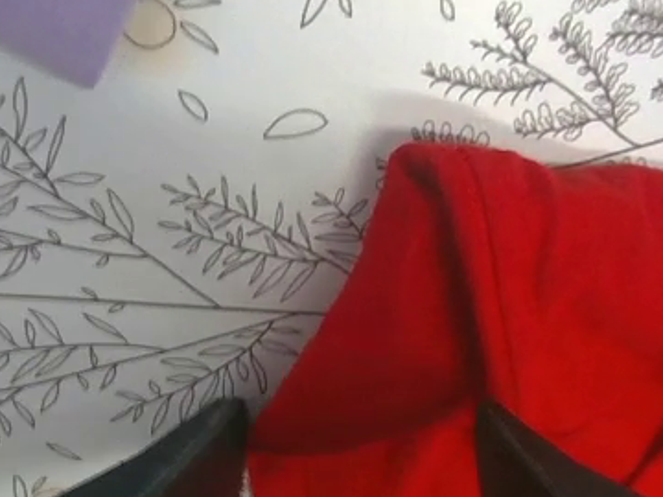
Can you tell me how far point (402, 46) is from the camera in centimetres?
13.2

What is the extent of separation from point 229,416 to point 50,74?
67 millimetres

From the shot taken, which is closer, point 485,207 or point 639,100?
point 485,207

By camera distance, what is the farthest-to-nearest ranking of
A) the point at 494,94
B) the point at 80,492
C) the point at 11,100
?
the point at 494,94, the point at 11,100, the point at 80,492

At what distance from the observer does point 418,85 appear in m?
0.136

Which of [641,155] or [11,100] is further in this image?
[641,155]

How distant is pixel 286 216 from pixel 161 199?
0.023m

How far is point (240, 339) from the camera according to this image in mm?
144

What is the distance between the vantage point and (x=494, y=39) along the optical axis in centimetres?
13.6

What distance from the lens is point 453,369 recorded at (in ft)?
0.459

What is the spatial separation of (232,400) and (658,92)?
0.351 ft

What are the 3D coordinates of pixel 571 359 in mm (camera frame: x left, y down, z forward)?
(-51, 23, 148)

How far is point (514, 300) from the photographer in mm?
132

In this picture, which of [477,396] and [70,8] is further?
[477,396]

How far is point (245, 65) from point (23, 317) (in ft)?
0.197

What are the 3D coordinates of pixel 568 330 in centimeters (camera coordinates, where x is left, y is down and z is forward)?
(-4.8, 1.7, 14.4)

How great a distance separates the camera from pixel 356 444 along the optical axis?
14.9 centimetres

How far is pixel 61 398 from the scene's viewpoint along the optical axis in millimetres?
139

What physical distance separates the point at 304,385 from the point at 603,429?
74 millimetres

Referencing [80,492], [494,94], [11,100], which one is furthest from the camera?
[494,94]

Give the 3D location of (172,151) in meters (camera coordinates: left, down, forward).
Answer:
(0.027, -0.016, 0.128)

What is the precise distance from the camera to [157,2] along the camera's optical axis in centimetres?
12.0
